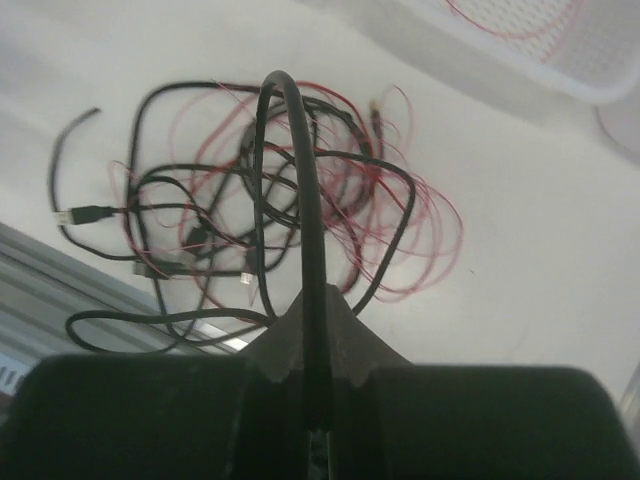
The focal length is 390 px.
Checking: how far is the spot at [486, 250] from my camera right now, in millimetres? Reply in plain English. The camera is separated from the spot at [486, 250] by 438 millimetres.
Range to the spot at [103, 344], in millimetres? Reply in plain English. Relative to the camera, the spot at [103, 344] sits at a depth of 433 millimetres.
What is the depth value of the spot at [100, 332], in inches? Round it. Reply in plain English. The distance between the lens and the spot at [100, 332] is 17 inches.
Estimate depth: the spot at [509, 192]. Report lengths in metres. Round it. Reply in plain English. In camera coordinates, the spot at [509, 192] has a depth of 0.44 metres.
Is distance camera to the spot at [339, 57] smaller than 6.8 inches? no
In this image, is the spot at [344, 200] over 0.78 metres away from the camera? no
